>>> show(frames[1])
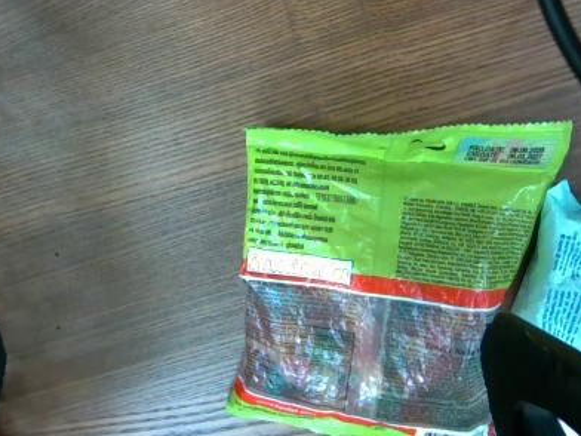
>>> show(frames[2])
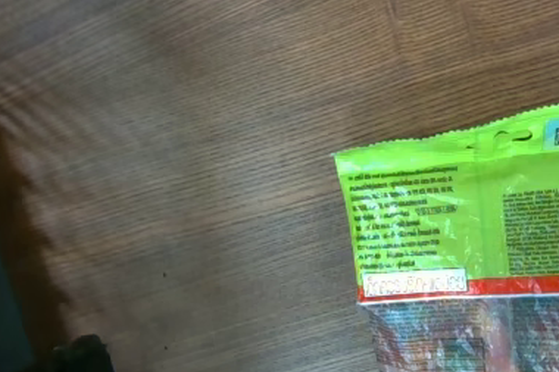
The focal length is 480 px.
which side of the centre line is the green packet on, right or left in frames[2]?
right
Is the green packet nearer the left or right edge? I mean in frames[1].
right
